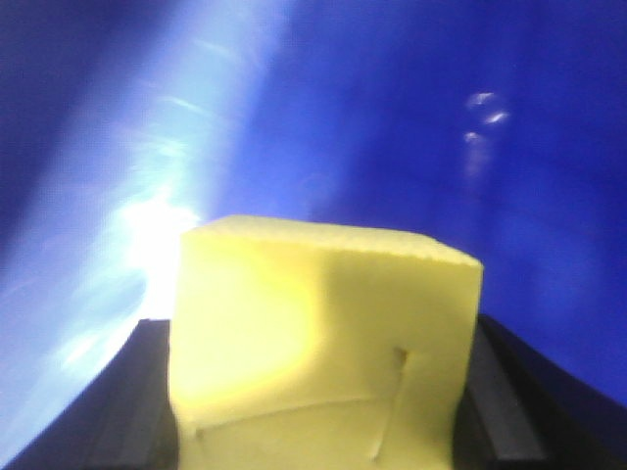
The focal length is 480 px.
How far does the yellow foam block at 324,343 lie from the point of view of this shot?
3.3 inches
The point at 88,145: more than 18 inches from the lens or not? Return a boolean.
False
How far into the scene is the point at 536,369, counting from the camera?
3.3 inches
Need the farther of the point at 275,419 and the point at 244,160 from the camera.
The point at 244,160
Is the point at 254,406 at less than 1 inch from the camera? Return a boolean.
False
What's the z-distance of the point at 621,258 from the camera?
9.3 inches
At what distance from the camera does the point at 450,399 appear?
3.4 inches
